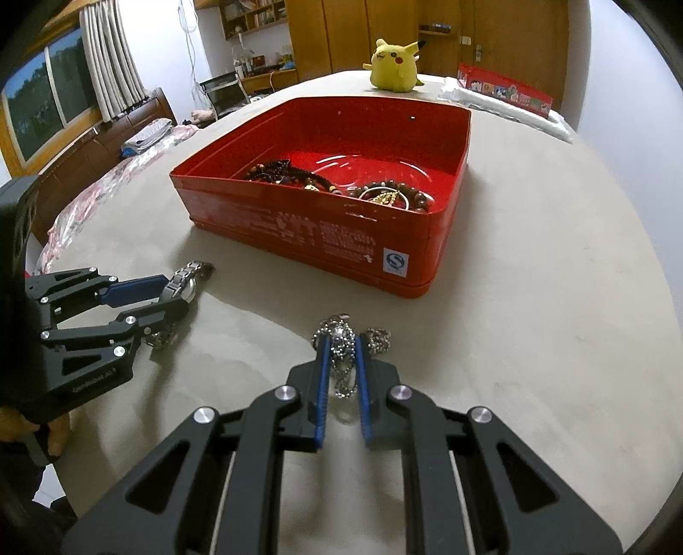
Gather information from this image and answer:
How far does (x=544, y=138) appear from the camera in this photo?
14.41 inches

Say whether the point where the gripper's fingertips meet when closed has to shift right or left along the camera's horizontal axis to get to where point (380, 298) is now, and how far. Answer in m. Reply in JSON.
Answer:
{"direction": "right", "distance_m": 0.024}

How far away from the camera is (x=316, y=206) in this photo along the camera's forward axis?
0.142m

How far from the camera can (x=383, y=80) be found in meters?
0.527

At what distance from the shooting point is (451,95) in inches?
18.77

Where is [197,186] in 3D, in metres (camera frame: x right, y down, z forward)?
(-0.119, -0.077, 0.182)

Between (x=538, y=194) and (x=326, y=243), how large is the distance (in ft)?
0.860

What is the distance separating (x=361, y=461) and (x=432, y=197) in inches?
8.75

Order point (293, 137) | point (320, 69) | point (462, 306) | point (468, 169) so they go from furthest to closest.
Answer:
point (320, 69) > point (293, 137) > point (468, 169) > point (462, 306)

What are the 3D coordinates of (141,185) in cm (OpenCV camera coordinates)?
(-38.4, -18.0, 36.7)

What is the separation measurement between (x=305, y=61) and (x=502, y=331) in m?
2.559

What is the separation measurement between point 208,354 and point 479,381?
0.169 m

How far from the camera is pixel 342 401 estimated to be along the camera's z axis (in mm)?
129

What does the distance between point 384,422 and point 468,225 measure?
0.621 feet

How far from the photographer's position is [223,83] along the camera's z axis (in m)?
1.633

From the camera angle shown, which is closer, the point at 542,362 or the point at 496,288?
the point at 542,362

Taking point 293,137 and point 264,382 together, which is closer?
point 264,382

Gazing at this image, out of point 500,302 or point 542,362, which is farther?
point 500,302

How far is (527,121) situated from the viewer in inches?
16.05

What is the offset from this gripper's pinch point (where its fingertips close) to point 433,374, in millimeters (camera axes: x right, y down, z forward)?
(50, 16, 4)

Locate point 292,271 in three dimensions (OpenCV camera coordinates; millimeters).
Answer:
(-37, -6, 190)

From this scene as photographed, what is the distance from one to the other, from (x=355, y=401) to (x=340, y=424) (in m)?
0.015

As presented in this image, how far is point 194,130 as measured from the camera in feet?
5.642

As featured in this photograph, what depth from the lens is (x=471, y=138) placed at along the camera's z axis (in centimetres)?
32.8

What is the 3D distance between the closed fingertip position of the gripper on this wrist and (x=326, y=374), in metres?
0.040

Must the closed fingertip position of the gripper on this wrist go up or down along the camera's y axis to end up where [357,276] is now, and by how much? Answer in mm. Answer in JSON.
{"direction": "up", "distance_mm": 39}

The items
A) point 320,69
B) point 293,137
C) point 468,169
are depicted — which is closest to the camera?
point 468,169
